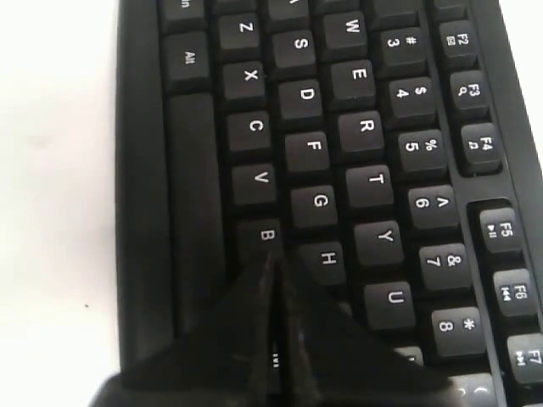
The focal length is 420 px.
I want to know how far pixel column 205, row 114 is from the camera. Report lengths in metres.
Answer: About 0.149 metres.
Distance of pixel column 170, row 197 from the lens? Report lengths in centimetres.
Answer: About 14.7 centimetres.
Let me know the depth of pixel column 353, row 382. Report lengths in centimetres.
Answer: About 5.4 centimetres.
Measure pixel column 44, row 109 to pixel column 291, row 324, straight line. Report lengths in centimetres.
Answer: About 14.7 centimetres.
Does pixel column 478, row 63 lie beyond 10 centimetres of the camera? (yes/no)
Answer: Yes.
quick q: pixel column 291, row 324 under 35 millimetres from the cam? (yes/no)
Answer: No.
